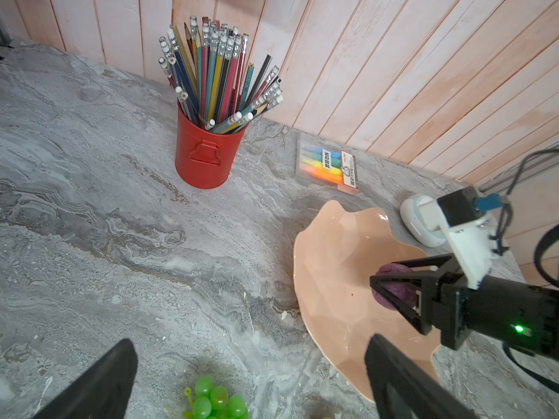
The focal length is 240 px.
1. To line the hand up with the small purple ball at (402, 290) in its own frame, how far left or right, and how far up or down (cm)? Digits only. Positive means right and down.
19.3, 12.3
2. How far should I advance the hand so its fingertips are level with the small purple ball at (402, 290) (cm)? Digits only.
16.0
